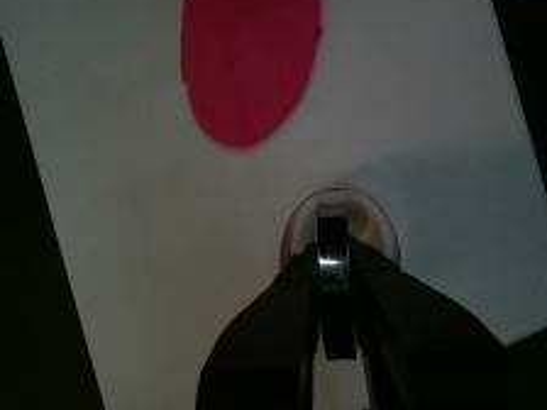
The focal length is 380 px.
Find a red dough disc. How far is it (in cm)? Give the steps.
Location: (255, 32)
Edges: (181, 37), (318, 37)
Span in the image = 318 − 181 = 137 px
Real span ≈ 7.8 cm
Distance = focal length × real span ÷ span in the image = 380 × 7.8 ÷ 137 = 21.6 cm
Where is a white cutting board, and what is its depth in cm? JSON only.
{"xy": [416, 76], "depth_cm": 21.3}
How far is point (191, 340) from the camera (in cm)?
22.3
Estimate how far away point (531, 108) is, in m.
0.210
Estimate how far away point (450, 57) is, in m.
0.212
